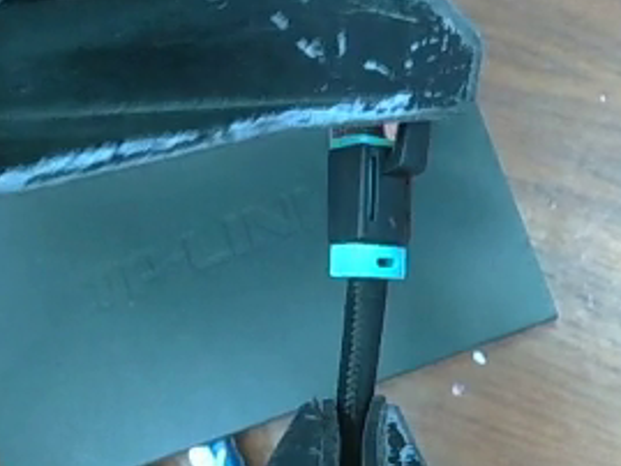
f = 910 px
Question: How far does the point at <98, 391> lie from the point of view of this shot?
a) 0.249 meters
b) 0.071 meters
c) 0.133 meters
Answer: a) 0.249 meters

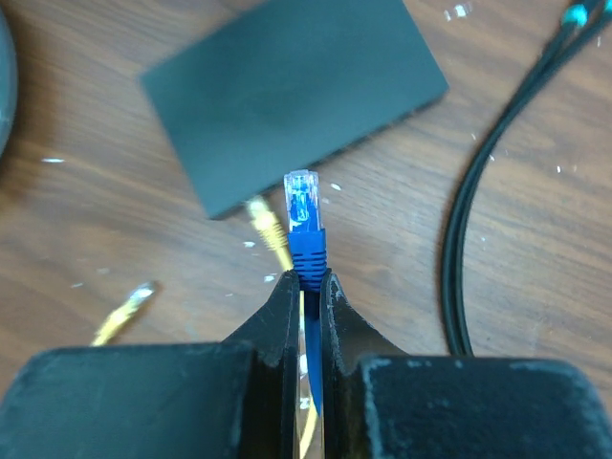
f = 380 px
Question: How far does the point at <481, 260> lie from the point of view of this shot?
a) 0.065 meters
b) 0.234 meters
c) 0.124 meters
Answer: b) 0.234 meters

